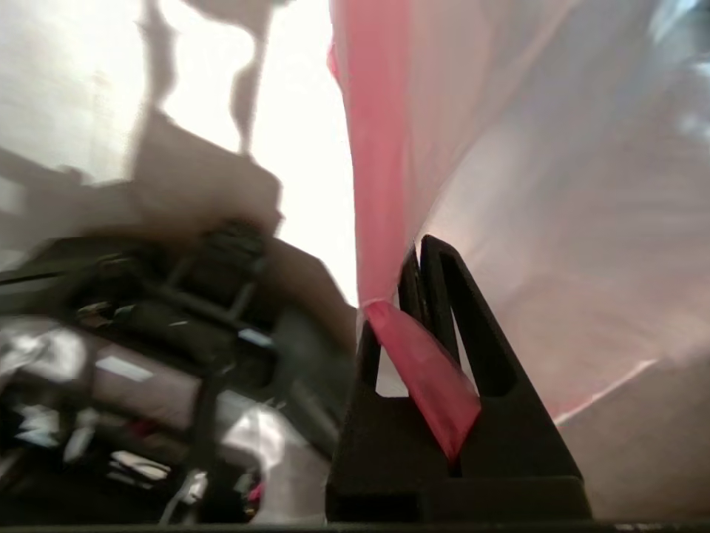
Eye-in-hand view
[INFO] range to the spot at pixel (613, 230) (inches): 21.6
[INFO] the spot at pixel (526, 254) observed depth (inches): 23.5
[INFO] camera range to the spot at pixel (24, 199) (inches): 28.5
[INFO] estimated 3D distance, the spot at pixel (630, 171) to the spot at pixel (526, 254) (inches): 6.0
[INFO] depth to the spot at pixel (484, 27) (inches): 17.3
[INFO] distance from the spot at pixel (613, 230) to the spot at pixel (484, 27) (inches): 11.2
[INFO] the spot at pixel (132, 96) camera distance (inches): 22.9
